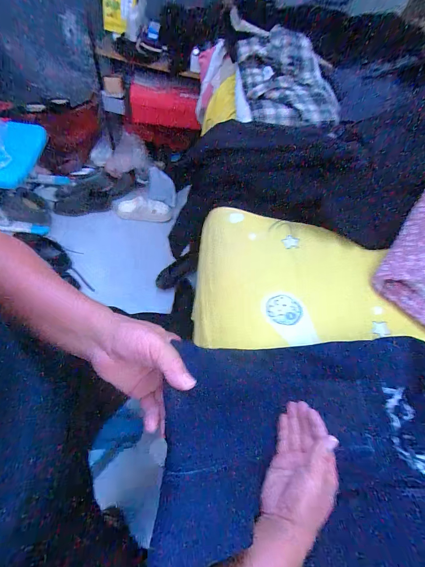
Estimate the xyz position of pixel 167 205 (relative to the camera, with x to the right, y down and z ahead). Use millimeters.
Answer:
(-224, -391, 1352)

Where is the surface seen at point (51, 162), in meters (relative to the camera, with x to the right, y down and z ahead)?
(-0.792, -0.594, 1.324)

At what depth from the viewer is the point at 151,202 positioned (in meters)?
1.340

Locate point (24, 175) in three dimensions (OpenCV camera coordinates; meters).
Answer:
(-0.877, -0.503, 1.257)

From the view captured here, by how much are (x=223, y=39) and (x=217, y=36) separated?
0.97 inches

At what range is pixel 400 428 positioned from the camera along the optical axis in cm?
40.1

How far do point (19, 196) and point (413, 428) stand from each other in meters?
1.505

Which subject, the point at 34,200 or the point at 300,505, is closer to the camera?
the point at 300,505

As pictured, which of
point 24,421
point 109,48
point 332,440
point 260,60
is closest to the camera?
point 24,421

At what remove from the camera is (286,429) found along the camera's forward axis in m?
0.410

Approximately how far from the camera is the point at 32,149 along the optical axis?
3.704 feet

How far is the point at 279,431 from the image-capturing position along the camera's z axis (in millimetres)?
413

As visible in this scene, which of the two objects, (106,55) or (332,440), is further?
(106,55)

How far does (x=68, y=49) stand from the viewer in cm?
111.3

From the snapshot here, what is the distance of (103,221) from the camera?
133.7 cm

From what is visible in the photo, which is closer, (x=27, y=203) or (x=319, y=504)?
(x=319, y=504)

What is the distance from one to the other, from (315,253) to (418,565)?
0.511 m

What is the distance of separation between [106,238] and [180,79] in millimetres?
792

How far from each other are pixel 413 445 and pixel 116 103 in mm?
1511

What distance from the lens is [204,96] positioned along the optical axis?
3.674 feet

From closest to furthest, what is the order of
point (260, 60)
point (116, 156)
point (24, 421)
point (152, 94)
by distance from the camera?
1. point (24, 421)
2. point (260, 60)
3. point (152, 94)
4. point (116, 156)

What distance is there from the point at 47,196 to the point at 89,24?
0.712m

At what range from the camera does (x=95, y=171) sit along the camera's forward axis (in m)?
1.367
